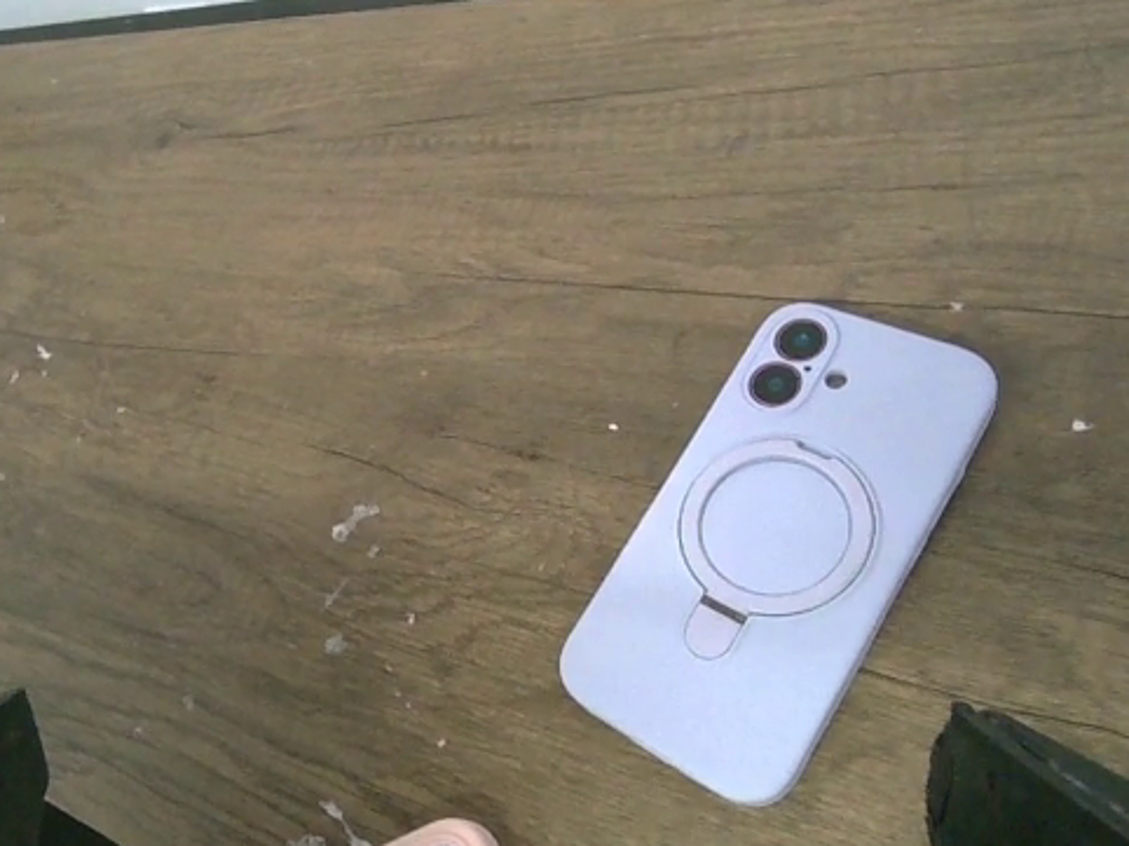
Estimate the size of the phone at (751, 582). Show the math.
Real size: about 15.0 cm
Opposite edges: (658, 755), (890, 327)
Size in pixels = sqrt((890 - 658)^2 + (755 - 327)^2) = 487 px
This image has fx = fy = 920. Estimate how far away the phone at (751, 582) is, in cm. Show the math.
Depth = focal length * real size / size in pixels = 920 * 15.0 / 487 = 28.3 cm
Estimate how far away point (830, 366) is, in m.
0.290
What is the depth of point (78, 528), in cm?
40.7
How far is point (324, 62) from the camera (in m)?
0.501
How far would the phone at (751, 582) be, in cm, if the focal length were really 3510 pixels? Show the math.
Depth = focal length * real size / size in pixels = 3510 * 15.0 / 487 = 108.1 cm
